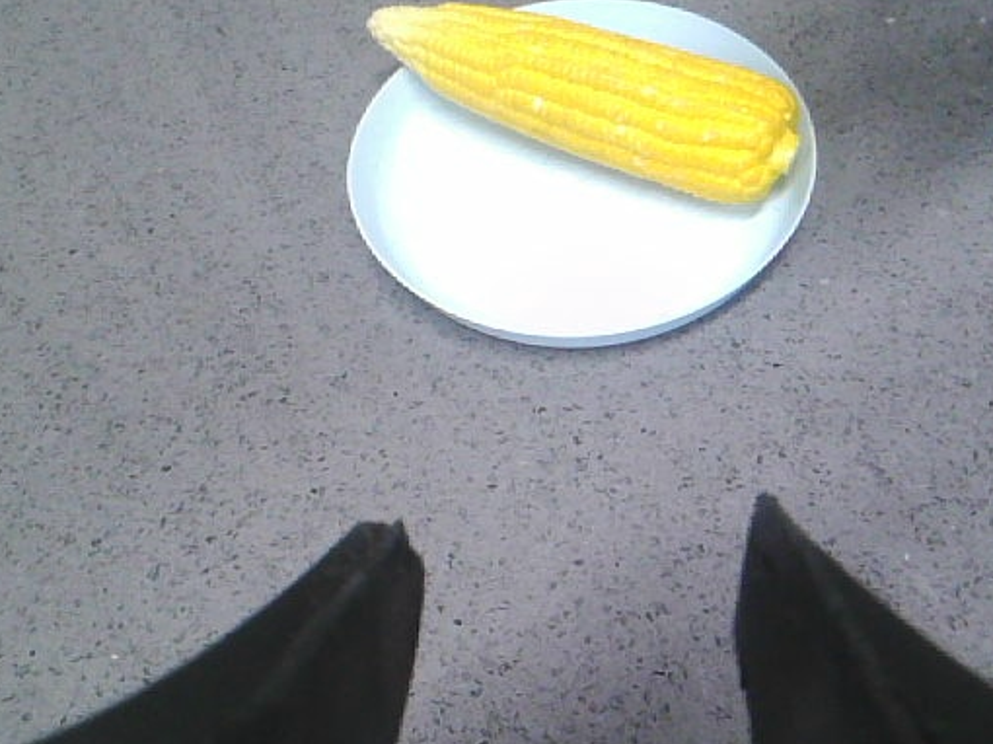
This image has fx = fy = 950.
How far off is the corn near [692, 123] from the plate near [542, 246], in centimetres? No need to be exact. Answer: My estimate is 7 centimetres.
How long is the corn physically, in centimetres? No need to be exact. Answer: Approximately 19 centimetres.
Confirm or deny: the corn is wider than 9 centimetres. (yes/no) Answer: No.
